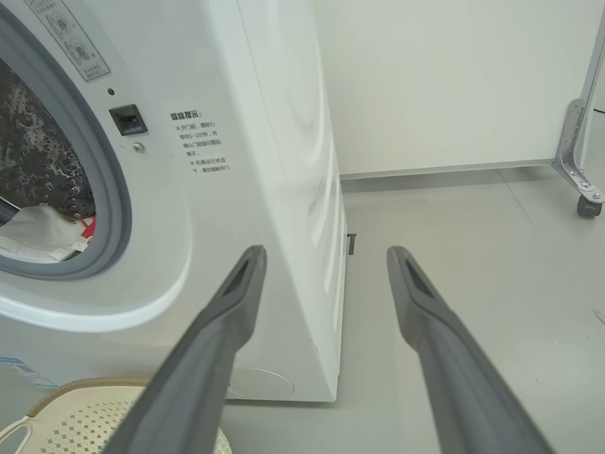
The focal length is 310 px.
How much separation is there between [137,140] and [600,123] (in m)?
1.584

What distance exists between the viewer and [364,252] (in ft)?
2.640

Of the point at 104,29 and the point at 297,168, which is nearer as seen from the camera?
the point at 104,29

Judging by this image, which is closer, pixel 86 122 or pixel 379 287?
pixel 86 122

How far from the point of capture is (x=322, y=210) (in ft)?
1.638

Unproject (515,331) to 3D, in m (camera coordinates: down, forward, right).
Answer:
(0.195, 0.550, 0.398)

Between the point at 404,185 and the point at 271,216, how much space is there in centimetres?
85.8

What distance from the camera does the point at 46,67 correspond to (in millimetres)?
237

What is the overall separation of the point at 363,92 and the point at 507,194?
506 millimetres

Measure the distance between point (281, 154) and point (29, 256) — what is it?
361mm

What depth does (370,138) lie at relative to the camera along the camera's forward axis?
887mm

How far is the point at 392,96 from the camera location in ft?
2.677

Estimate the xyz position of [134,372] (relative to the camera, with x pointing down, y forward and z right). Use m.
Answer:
(0.230, 0.481, -0.268)

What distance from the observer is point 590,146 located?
3.334 feet

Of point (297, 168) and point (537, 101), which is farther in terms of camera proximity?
point (537, 101)

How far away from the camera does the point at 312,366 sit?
1.352ft

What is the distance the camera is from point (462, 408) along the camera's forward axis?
0.187ft
